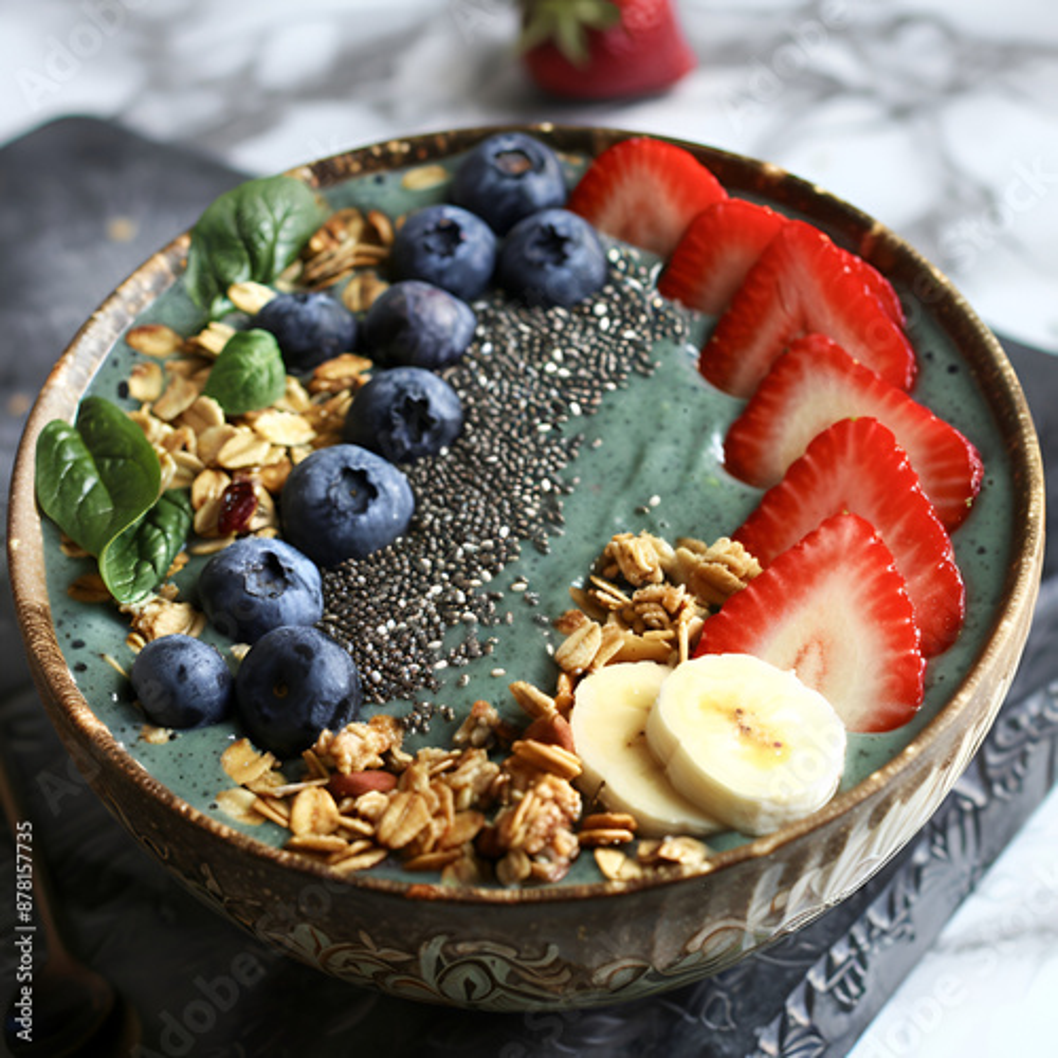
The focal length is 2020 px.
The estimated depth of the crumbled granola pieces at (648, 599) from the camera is 26.8 centimeters.
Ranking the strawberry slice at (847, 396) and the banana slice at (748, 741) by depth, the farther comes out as the strawberry slice.
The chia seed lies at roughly 28.7 centimeters from the camera.
